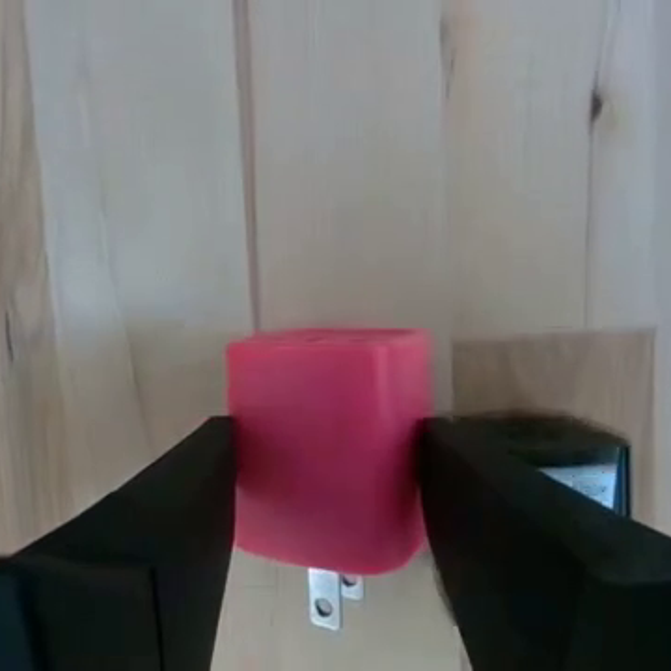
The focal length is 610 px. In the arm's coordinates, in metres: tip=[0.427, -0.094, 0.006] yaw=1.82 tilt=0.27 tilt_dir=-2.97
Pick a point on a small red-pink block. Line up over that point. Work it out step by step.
Small red-pink block: at (328, 468)
Spot straight below the gripper: (333, 446)
Gap right in the picture ≈ -0.002 m
Gap up in the picture ≈ 0.000 m
Picture right, in the arm's axes = (cos(yaw), sin(yaw)) = (cos(1.82), sin(1.82)) = (-0.247, 0.969)
Picture up, in the arm's axes = (-sin(yaw), cos(yaw)) = (-0.969, -0.247)
Move = gap right * picture right + gap up * picture up = -0.002 * (-0.247, 0.969) + 0.000 * (-0.969, -0.247) = (0.000, -0.002) m
New position = tip + move = (0.427, -0.094) + (0.000, -0.002) = (0.427, -0.096) m
Distance to move = sqrt(0.000^2 + (-0.002)^2) = 0.002 m
Lined up to begin with (within 0.02 m)? 0.002 < 0.02, so yes
